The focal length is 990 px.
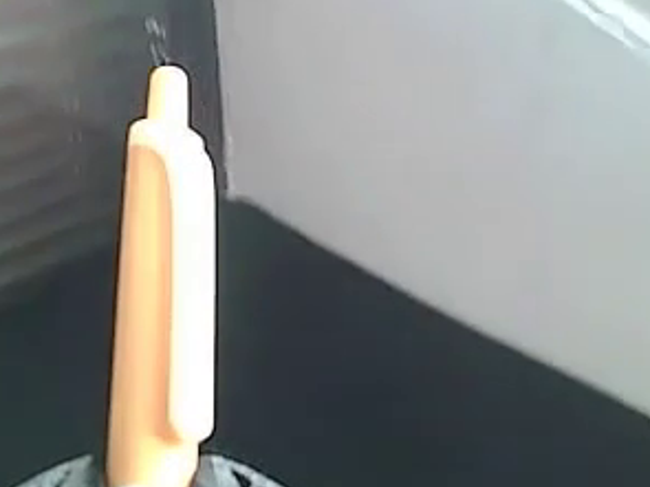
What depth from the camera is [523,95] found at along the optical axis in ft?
1.812

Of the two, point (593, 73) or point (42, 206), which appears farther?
point (42, 206)

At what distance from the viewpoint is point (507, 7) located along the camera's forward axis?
536 millimetres

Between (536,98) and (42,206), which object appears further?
(42,206)

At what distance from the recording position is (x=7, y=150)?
71.5cm

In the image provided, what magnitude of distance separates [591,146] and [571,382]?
0.139m

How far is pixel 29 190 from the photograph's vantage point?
0.738m

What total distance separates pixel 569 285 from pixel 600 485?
12.1 centimetres

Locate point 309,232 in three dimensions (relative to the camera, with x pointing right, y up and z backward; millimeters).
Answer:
(-12, 8, -754)

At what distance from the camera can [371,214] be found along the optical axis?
69.3 centimetres

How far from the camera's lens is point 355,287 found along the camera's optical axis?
0.675 meters

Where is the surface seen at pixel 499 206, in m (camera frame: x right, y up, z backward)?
(0.101, 0.021, -0.598)

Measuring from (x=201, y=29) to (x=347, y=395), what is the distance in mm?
355

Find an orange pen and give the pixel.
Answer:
[155, 353]

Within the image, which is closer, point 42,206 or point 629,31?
point 629,31

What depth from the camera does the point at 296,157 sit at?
73.6 cm

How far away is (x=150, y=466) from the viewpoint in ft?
0.444

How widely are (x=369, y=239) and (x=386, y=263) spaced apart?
0.022 metres
